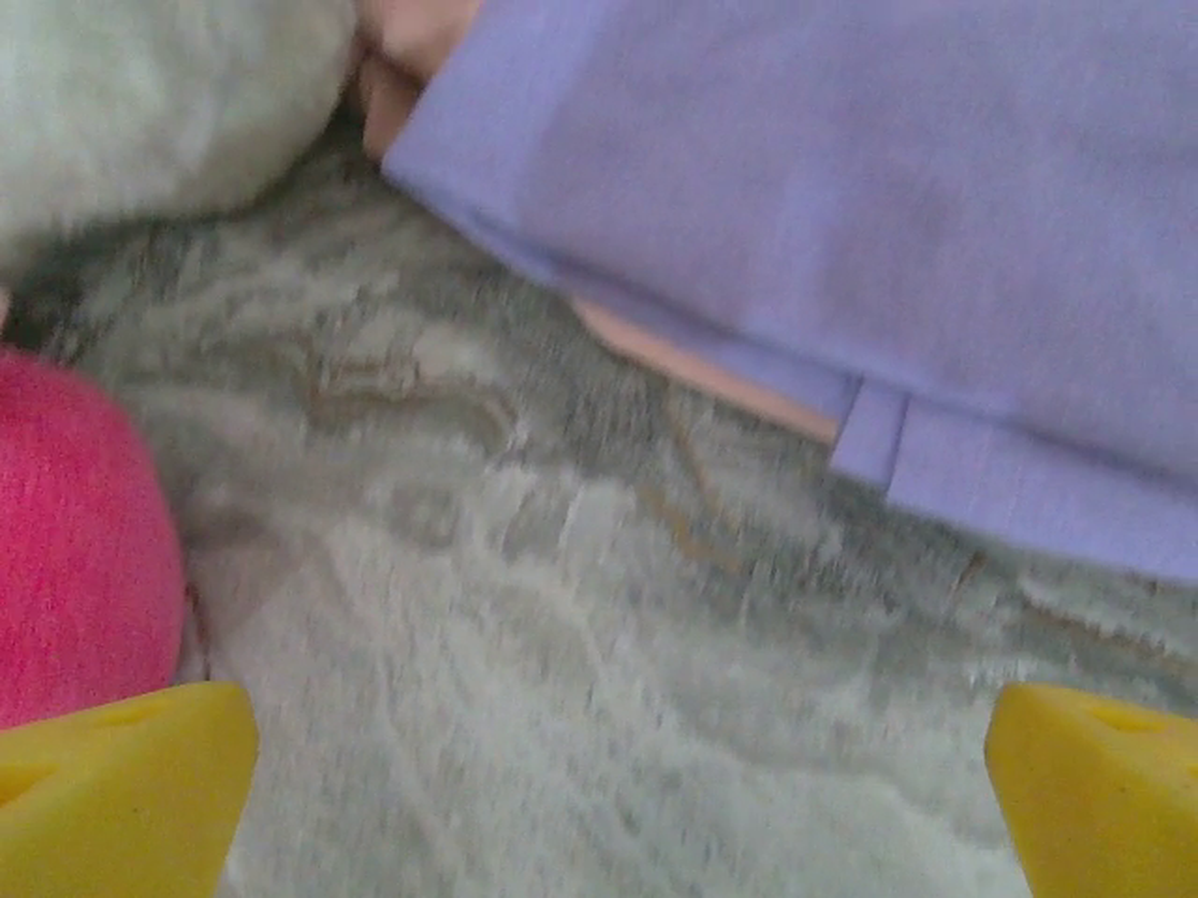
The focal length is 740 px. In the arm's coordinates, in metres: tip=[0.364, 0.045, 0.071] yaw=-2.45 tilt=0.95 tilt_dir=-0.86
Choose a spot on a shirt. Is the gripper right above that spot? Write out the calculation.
Shirt: pixel (899, 206)
Going straight down, the gripper lands at: (629, 770)
Offset right in the picture ≈ 0.056 m
Offset up in the picture ≈ 0.098 m
Picture right, in the arm's axes = (cos(yaw), sin(yaw)) = (cos(-2.45), sin(-2.45)) = (-0.770, -0.638)
Picture up, in the arm's axes = (-sin(yaw), cos(yaw)) = (0.638, -0.770)
Move = offset right × picture right + offset up × picture up = 0.056 × (-0.770, -0.638) + 0.098 × (0.638, -0.770) = (0.019, -0.111) m
Goal = tip + move = (0.364, 0.045) + (0.019, -0.111) = (0.383, -0.066) m
Distance to move = √(0.019² + (-0.111)²) = 0.113 m
Lined up (within 0.02 m)? 0.113 ≥ 0.02, so no
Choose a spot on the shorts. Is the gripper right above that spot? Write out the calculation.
Shorts: pixel (702, 367)
Going straight down, the gripper lands at: (629, 770)
Offset right in the picture ≈ 0.019 m
Offset up in the picture ≈ 0.086 m
Picture right, in the arm's axes = (cos(yaw), sin(yaw)) = (cos(-2.45), sin(-2.45)) = (-0.770, -0.638)
Picture up, in the arm's axes = (-sin(yaw), cos(yaw)) = (0.638, -0.770)
Move = offset right × picture right + offset up × picture up = 0.019 × (-0.770, -0.638) + 0.086 × (0.638, -0.770) = (0.040, -0.078) m
Goal = tip + move = (0.364, 0.045) + (0.040, -0.078) = (0.404, -0.033) m
Distance to move = √(0.040² + (-0.078)²) = 0.088 m
Lined up (within 0.02 m)? 0.088 ≥ 0.02, so no
